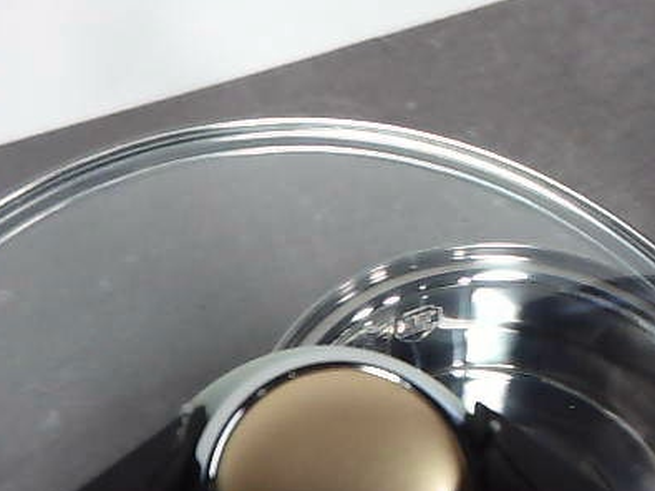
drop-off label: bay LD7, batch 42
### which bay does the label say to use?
LD7

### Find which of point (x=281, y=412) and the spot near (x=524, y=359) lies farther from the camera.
the spot near (x=524, y=359)

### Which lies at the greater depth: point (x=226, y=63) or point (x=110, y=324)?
point (x=226, y=63)

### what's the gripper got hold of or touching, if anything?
the knob on a clear lid

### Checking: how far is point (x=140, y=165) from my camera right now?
0.191 m

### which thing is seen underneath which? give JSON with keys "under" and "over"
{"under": "shiny round container", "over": "clear lid"}

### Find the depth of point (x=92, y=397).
0.182 m

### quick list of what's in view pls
A clear lid with a gold-topped knob, a shiny round container, black gripper parts, a grey surface and a white area behind it.

